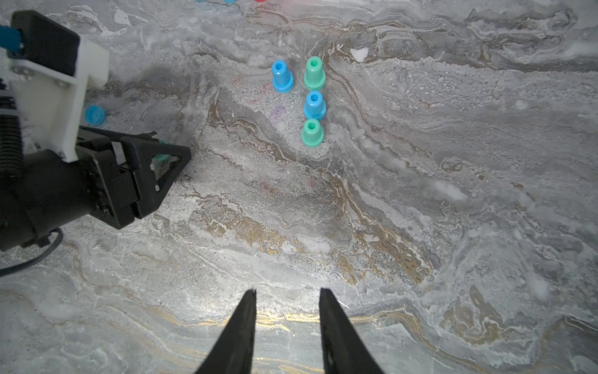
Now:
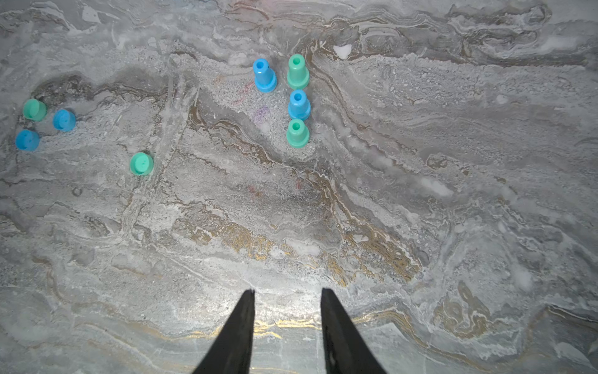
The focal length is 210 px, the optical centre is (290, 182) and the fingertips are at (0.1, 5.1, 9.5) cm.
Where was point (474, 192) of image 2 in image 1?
[489, 197]
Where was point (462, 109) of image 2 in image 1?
[479, 114]
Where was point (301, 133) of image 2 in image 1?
[316, 132]
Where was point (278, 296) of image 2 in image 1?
[288, 290]
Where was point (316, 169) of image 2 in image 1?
[329, 168]
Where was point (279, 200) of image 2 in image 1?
[292, 197]
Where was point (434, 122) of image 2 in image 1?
[449, 126]
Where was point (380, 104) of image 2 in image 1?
[395, 106]
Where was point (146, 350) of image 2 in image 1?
[161, 334]
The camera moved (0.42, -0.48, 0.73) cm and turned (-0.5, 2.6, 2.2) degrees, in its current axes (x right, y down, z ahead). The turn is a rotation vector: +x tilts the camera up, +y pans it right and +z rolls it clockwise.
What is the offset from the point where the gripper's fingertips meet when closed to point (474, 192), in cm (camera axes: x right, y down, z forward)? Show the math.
Same point in image 1: (489, 197)
Lens distortion: small
With the camera's turn undone = (489, 197) rotated by (0.5, -2.6, -2.2) degrees = (472, 187)
Parallax in y = 187 - 192 = -5 px, too small to triangulate
Estimated depth: about 22.0 cm
Right of the camera: about 19.4 cm
Down from the camera: about 0.9 cm
Offset = (right, down, depth) - fingertips = (19.4, 0.9, 22.0) - (0.1, 5.1, 9.5) = (19.3, -4.2, 12.5) cm
Would the fingertips close on that exact spot? no
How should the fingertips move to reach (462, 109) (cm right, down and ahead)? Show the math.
Same point in image 1: (479, 114)
Lens distortion: small
With the camera's turn undone = (479, 114) rotated by (0.5, -2.6, -2.2) degrees = (460, 108)
Parallax in x = 460 - 462 = -2 px, too small to triangulate
Estimated depth: about 23.0 cm
Right of the camera: about 19.0 cm
Down from the camera: about -7.5 cm
Offset = (right, down, depth) - fingertips = (19.0, -7.5, 23.0) - (0.1, 5.1, 9.5) = (18.9, -12.6, 13.5) cm
Would the fingertips close on that exact spot? no
